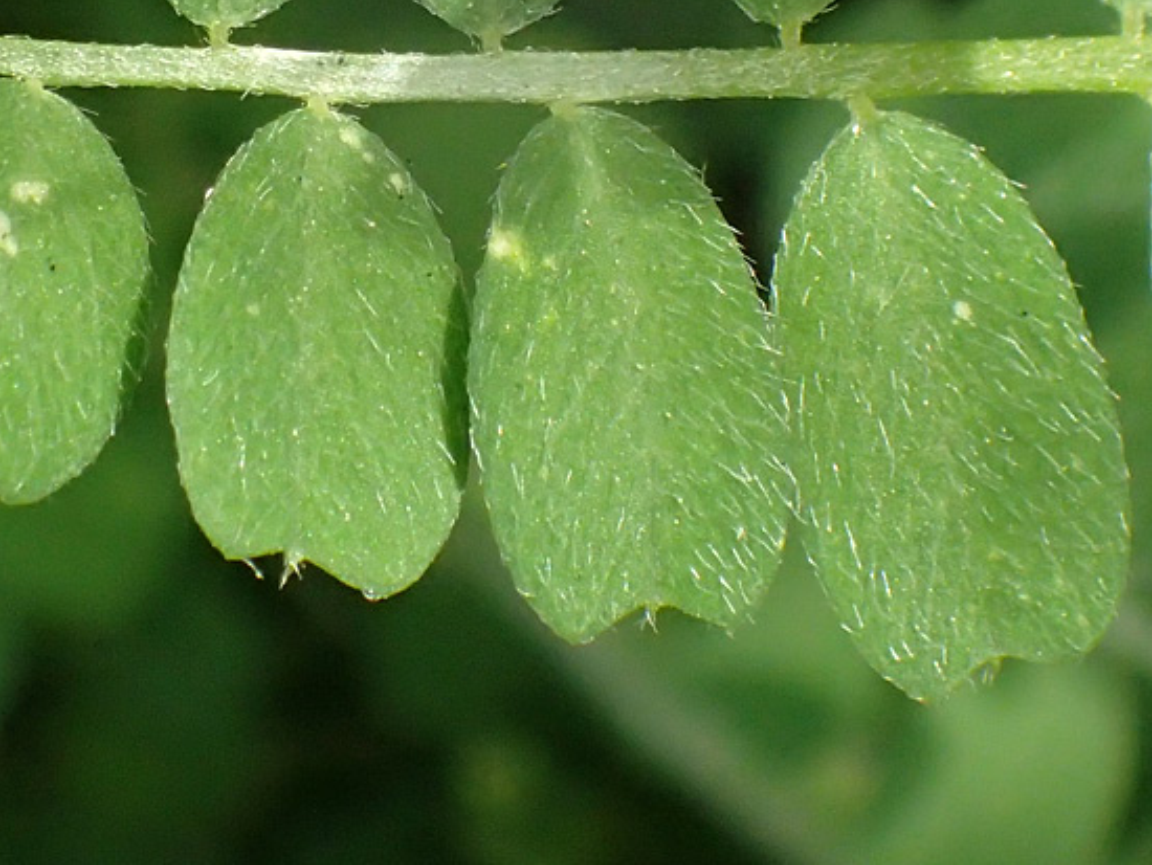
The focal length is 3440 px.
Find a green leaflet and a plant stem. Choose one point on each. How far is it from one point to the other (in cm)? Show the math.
Green leaflet: pixel (943, 411), depth ≈ 8.1 cm
Plant stem: pixel (392, 74), depth ≈ 8.1 cm
Difference across the image ≈ 1.5 cm
Depth difference = 8.1 - 8.1 = 0.0 cm
Distance = √(difference across the image² + depth difference²) = √(1.5² + 0.0²) = 1.5 cm
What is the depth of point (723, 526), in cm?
8.0
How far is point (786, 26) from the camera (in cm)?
8.4
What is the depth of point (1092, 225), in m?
0.107
